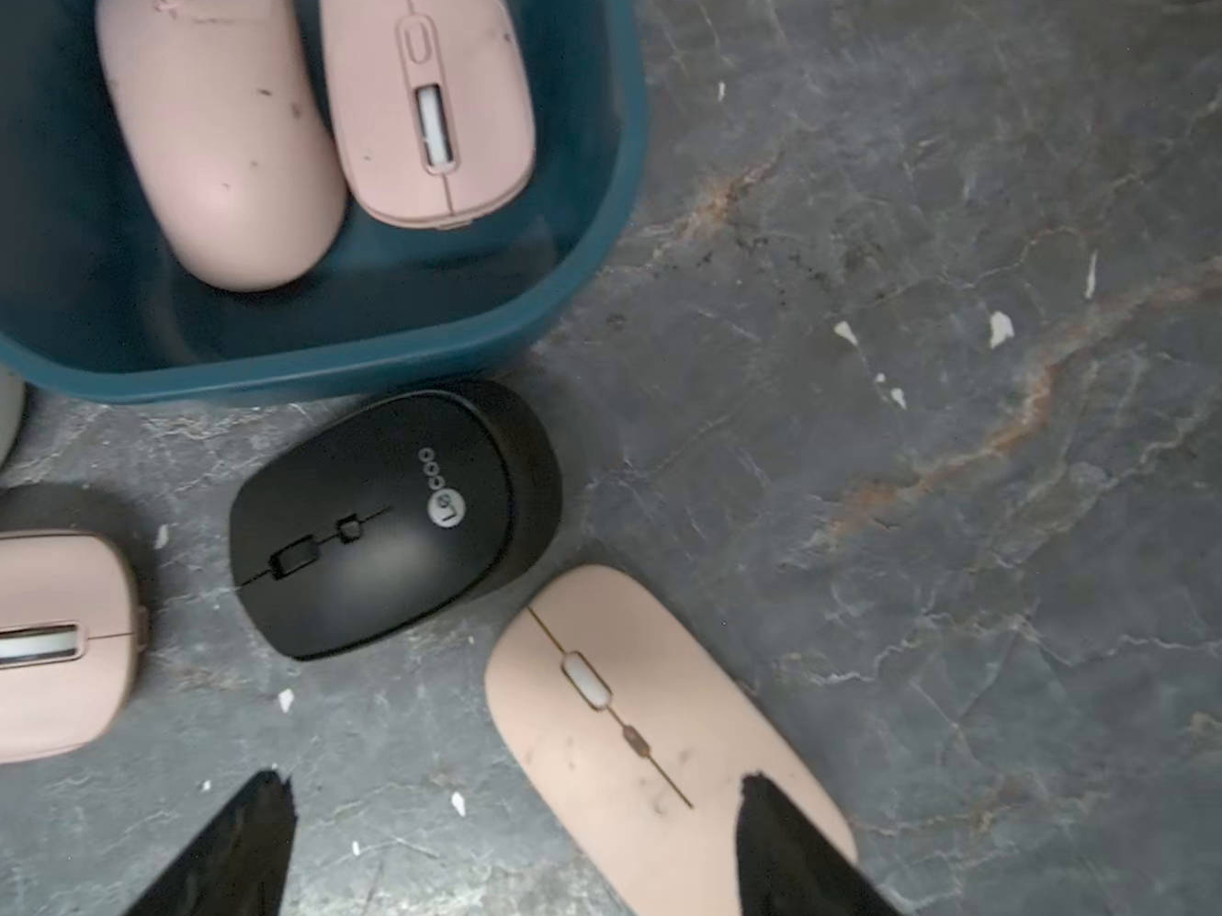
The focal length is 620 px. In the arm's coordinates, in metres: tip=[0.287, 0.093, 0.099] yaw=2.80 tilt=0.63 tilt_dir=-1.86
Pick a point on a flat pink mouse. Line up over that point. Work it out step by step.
Flat pink mouse: at (623, 738)
Going straight down, the gripper lands at: (533, 700)
Gap right in the picture ≈ 0.024 m
Gap up in the picture ≈ -0.007 m
Picture right, in the arm's axes = (cos(yaw), sin(yaw)) = (cos(2.80), sin(2.80)) = (-0.942, 0.335)
Picture up, in the arm's axes = (-sin(yaw), cos(yaw)) = (-0.335, -0.942)
Move = gap right * picture right + gap up * picture up = 0.024 * (-0.942, 0.335) + (-0.007) * (-0.335, -0.942) = (-0.020, 0.015) m
Target = tip + move = (0.287, 0.093) + (-0.020, 0.015) = (0.267, 0.108) m
Length of the move = sqrt((-0.020)^2 + 0.015^2) = 0.025 m
Lined up before moving (within 0.02 m)? 0.025 >= 0.02, so no
